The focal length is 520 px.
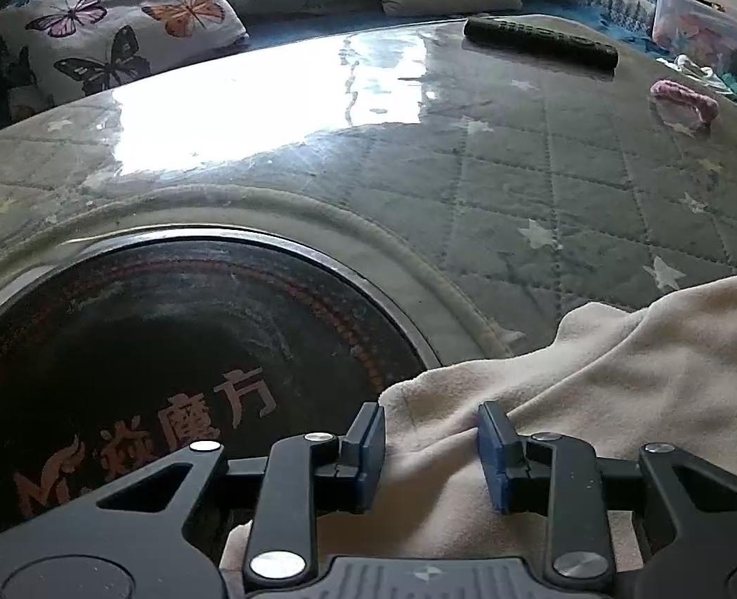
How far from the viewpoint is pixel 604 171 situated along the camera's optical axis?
309mm

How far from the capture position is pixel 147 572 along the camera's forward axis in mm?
57

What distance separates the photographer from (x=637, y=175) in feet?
1.010

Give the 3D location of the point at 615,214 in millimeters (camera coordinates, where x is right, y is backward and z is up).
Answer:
(142, -274, 49)

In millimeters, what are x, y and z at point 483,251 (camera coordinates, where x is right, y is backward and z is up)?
(56, -248, 23)

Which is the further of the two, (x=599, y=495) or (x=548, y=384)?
(x=548, y=384)

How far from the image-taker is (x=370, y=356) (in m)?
0.207

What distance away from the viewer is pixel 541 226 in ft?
0.862

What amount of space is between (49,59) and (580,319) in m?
1.346

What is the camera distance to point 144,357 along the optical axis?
20.4 cm

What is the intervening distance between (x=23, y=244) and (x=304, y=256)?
170 mm

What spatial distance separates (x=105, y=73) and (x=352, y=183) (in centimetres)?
113.6

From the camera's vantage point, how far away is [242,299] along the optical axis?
0.227 m

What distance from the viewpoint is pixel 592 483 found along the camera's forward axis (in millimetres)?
81

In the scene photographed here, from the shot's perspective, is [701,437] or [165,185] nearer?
[701,437]

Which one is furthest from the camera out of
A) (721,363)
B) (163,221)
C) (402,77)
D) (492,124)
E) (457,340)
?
(402,77)

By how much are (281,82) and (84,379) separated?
0.287 metres

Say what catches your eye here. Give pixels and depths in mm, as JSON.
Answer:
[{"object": "dark round inset", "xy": [147, 358], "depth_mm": 203}, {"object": "cream cloth", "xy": [670, 386], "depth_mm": 155}, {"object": "table", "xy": [566, 189], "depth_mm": 290}, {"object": "remote", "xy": [540, 40], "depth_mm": 468}]
